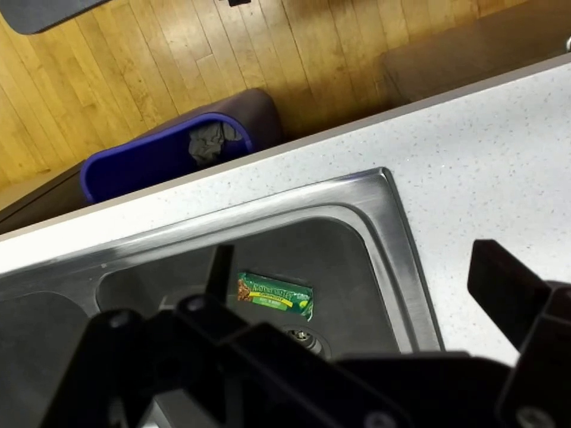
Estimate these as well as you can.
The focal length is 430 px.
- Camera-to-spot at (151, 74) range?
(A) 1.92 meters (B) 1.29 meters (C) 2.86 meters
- B
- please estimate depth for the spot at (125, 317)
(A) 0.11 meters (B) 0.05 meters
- A
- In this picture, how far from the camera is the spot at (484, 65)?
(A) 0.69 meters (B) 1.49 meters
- A
